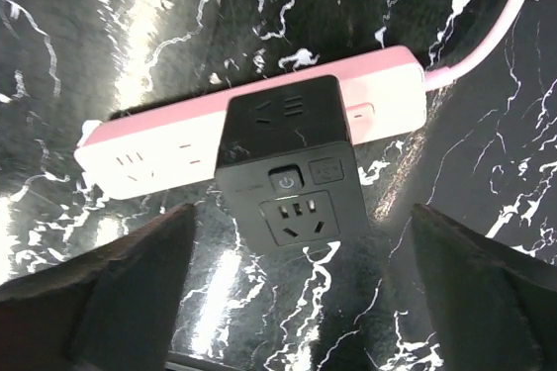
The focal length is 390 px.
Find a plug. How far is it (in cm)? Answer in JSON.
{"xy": [286, 169], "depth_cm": 15.7}
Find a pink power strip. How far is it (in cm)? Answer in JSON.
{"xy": [151, 151], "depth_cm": 22.7}
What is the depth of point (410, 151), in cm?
25.9
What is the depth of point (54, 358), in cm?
6.6
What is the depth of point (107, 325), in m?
0.083
